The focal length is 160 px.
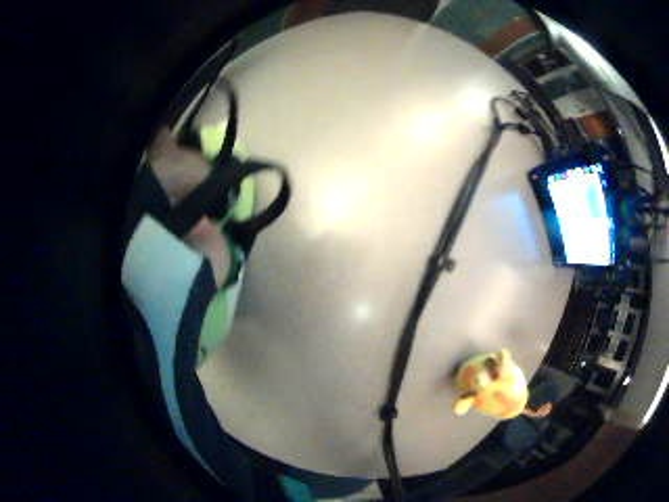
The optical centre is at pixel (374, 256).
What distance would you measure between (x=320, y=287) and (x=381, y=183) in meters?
0.07

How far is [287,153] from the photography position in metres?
0.08

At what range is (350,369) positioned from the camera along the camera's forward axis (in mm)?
90

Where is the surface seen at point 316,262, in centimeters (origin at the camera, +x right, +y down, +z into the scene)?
(-3.2, 0.3, 8.6)

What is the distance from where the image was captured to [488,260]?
106 mm

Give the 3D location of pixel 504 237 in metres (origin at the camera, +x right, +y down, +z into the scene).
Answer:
(0.112, -0.016, 0.109)

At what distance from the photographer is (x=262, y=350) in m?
0.08

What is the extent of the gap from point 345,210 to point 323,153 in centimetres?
4.3

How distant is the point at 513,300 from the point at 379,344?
12.4 cm

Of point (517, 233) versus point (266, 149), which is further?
point (517, 233)

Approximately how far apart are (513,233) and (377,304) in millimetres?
135

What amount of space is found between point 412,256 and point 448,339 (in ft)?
0.23

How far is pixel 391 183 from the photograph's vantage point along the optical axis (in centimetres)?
9.4

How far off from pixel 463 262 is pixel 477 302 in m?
0.03

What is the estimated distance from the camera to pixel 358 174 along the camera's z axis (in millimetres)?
91

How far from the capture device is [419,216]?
9.7 cm

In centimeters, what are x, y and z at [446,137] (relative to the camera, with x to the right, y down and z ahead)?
(6.0, -10.0, 10.3)

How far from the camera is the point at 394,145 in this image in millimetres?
95

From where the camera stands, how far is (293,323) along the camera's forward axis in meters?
0.09
